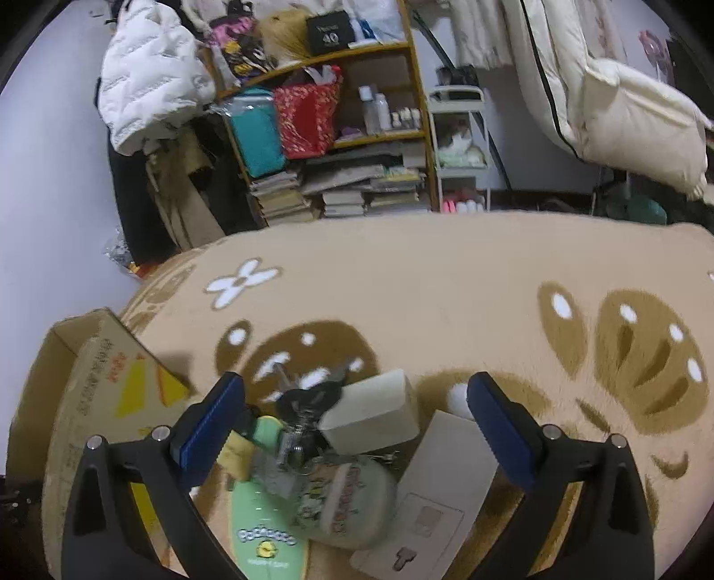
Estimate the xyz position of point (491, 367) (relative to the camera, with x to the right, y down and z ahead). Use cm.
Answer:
(9.5, 5.0, 17.3)

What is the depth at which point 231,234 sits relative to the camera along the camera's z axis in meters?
1.02

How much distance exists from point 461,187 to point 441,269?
3.074 feet

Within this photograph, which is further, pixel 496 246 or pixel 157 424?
pixel 496 246

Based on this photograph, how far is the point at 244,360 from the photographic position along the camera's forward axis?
0.22 meters

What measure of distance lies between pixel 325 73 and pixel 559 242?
0.78m

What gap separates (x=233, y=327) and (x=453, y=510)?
24.1cm

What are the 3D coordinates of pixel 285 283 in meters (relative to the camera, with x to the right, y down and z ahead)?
(-0.076, -0.014, 0.290)

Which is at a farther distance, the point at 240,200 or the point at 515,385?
the point at 240,200

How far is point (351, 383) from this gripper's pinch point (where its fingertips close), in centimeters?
6.6

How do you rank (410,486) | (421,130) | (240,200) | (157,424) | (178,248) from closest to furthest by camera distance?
(410,486) → (157,424) → (421,130) → (178,248) → (240,200)

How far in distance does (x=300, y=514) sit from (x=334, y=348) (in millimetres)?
129

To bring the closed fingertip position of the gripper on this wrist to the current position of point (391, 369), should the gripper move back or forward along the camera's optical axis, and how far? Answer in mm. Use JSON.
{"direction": "forward", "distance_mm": 63}

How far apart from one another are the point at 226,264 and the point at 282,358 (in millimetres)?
220

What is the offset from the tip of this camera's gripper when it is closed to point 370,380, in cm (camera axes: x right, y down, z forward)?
(0.7, 1.6, 3.7)

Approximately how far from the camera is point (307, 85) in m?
0.64

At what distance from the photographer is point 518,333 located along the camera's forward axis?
186 mm

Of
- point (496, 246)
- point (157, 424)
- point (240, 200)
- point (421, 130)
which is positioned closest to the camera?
point (157, 424)

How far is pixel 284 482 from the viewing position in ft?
0.46

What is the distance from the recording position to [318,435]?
0.14m

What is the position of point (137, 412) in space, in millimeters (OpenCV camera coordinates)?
(-157, 83, 137)

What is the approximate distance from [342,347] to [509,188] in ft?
4.10

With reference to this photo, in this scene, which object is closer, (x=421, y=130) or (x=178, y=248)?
(x=421, y=130)

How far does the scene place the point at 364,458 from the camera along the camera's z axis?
12.5 centimetres

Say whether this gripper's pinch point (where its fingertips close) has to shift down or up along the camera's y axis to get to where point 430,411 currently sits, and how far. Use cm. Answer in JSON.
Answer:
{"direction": "down", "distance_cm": 3.8}

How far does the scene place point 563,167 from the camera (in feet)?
3.07

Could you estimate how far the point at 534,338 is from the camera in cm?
17.8
